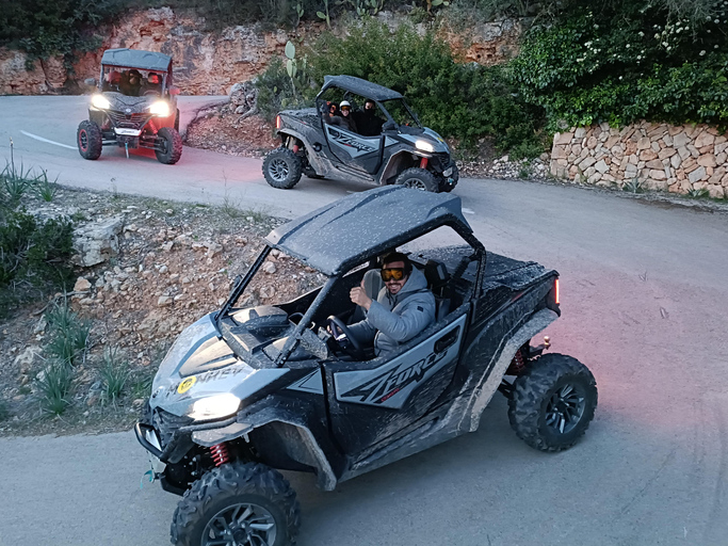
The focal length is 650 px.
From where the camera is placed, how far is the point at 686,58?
1252cm

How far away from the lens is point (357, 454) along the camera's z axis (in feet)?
13.7

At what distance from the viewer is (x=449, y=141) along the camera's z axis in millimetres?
14910

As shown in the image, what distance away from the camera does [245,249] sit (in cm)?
785

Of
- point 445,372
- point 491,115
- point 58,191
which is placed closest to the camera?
point 445,372

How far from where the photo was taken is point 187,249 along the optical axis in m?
7.86

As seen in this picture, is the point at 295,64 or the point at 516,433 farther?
the point at 295,64

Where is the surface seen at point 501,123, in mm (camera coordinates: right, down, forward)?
(3039, -3313, 14447)

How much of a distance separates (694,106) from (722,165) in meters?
1.22

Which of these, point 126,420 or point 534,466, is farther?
point 126,420

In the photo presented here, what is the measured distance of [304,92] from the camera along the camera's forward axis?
16200 mm

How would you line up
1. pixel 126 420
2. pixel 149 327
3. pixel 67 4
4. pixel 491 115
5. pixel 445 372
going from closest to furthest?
pixel 445 372, pixel 126 420, pixel 149 327, pixel 491 115, pixel 67 4

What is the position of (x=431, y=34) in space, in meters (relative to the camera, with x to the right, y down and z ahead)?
(1.57, -5.59, 15.28)

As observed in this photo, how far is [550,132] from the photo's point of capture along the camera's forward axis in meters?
14.0

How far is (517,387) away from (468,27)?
14331 mm

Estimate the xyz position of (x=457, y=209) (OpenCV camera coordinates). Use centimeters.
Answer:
(64, -43, 443)

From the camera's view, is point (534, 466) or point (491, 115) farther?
point (491, 115)

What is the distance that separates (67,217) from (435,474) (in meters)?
6.09

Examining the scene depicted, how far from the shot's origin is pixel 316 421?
390 cm

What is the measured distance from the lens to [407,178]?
1031 centimetres

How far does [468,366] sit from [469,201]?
7.27 metres

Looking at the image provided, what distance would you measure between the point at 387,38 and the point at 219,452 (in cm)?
1367

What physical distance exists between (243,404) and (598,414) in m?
3.02
